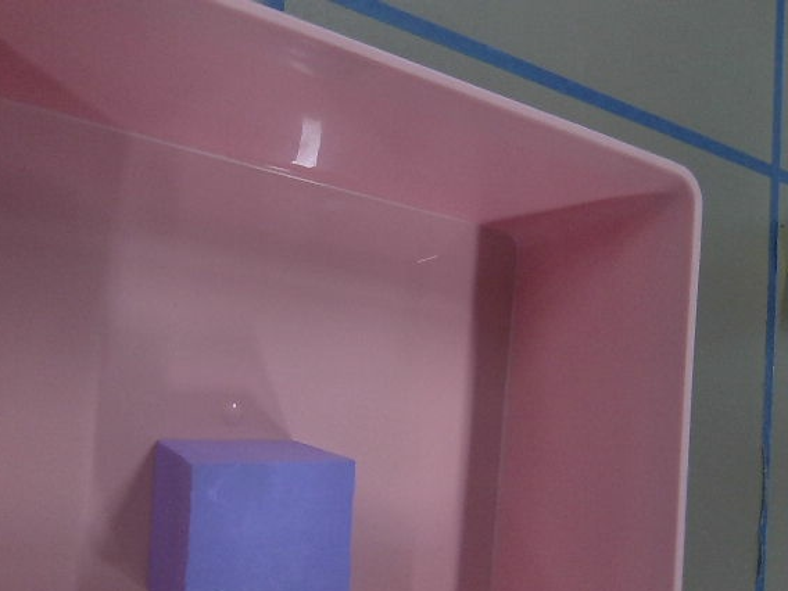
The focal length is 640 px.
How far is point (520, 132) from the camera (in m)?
0.240
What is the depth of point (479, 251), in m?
0.342
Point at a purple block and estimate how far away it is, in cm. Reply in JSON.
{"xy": [251, 516], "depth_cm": 21.9}
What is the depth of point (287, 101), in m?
0.231
